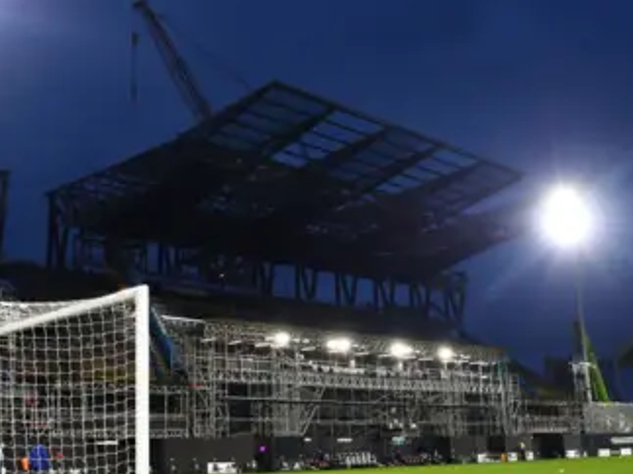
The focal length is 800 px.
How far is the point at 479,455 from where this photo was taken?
148 feet

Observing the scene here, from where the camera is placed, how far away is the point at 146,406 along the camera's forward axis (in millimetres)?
6606

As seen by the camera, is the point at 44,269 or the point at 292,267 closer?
the point at 44,269

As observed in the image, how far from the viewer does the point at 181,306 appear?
2195 inches

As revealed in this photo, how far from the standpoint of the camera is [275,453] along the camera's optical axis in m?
36.0

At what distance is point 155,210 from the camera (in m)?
62.1

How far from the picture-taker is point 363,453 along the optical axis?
41.6 m

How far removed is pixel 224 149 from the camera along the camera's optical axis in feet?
174

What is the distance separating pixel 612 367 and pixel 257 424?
42504 mm

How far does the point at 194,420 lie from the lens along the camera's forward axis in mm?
37038

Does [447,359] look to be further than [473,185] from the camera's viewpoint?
No

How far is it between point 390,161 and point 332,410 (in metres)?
18.4

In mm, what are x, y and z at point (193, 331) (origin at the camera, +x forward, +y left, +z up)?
(38202, 5995, -4607)

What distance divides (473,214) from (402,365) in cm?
2491

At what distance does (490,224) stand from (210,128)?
31.8 meters

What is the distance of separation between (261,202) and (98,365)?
3471cm

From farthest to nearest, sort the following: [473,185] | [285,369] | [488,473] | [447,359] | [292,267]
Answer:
1. [292,267]
2. [473,185]
3. [447,359]
4. [285,369]
5. [488,473]

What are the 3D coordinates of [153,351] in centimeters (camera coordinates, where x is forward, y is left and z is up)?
(3412, 708, -498)

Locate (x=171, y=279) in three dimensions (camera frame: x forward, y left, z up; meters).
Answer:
(67.81, 12.50, -3.63)

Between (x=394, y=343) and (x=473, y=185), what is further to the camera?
(x=473, y=185)

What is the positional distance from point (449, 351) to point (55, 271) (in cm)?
3082

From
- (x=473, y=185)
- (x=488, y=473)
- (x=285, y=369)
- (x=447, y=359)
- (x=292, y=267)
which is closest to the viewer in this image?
(x=488, y=473)

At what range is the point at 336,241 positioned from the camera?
73350 mm
